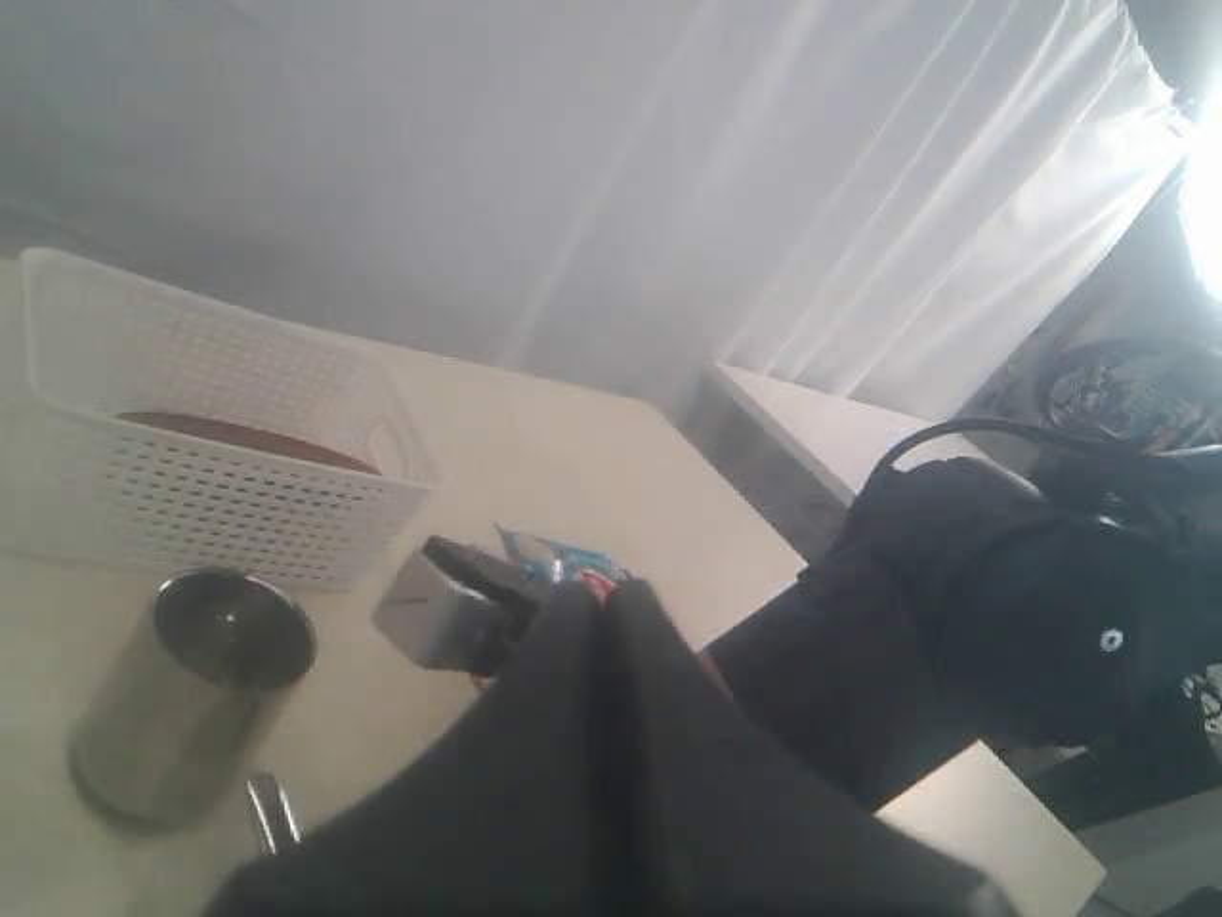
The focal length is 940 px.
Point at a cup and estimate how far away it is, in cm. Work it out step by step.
Position in the image: (193, 688)
Opposite edges: (121, 653), (251, 741)
Apparent size = √((251 − 121)² + (741 − 653)²) = 157 px
Physical size ≈ 5.8 cm
Depth = focal length × physical size / apparent size = 940 × 5.8 / 157 = 34.7 cm
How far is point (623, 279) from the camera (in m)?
1.384
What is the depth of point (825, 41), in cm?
130.4
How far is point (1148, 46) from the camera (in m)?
1.863
